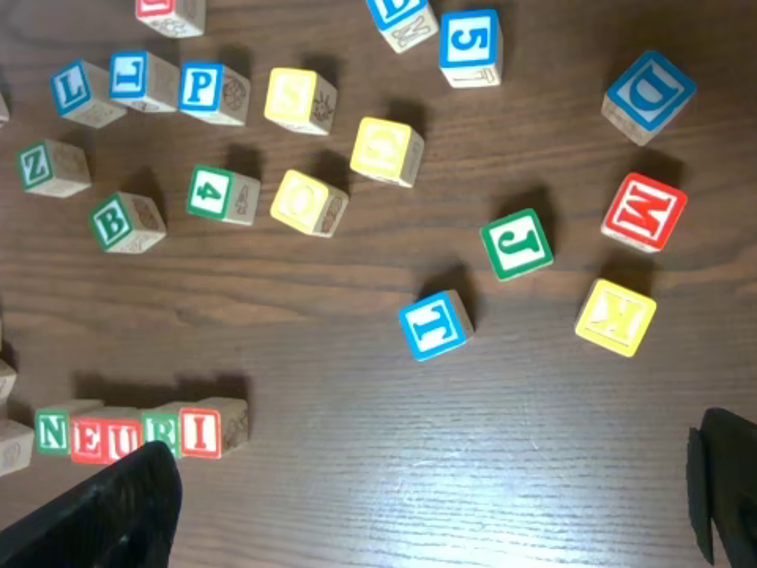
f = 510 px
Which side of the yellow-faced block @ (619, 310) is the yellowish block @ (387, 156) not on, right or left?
right
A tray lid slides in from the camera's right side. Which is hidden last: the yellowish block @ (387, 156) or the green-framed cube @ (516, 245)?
the yellowish block
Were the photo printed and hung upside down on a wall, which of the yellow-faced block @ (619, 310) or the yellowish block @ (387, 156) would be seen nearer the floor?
the yellowish block
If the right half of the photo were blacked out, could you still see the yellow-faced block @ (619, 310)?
no
